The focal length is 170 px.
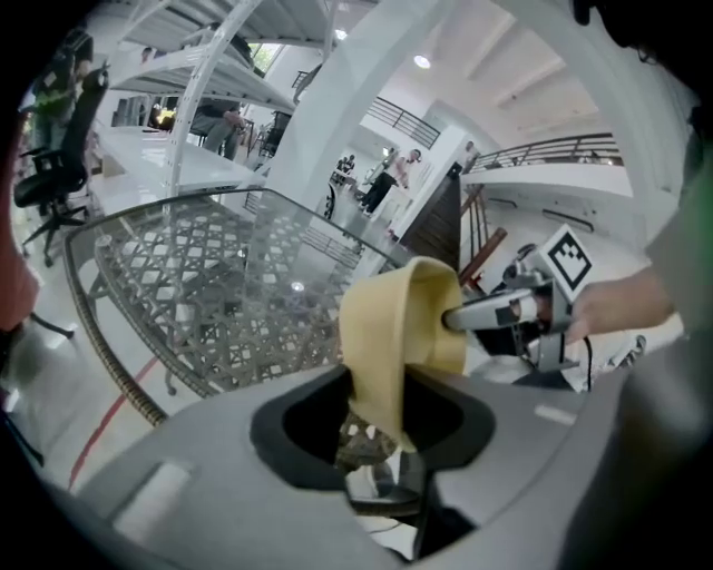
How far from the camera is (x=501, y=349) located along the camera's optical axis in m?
0.177

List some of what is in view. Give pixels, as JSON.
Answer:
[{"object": "table", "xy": [188, 291]}]

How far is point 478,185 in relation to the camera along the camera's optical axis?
356.4cm

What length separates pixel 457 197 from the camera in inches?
154.65

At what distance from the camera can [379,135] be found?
427.7cm

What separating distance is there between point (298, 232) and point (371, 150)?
5.932 m

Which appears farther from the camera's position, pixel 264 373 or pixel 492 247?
pixel 492 247

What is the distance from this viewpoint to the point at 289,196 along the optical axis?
670mm

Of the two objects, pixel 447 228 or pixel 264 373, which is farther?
pixel 447 228

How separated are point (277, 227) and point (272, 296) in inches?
9.11

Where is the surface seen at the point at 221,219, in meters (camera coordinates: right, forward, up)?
(-0.299, 0.278, 0.134)

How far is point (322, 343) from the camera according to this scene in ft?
0.709

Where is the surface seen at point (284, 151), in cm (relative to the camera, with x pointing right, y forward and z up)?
(-33.9, 57.5, 56.6)

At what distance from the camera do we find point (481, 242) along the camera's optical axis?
2.742 metres

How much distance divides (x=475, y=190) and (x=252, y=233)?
512.5 centimetres

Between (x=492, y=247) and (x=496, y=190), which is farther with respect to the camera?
(x=496, y=190)

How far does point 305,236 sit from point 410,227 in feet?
8.105

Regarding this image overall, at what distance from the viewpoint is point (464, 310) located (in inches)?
6.63
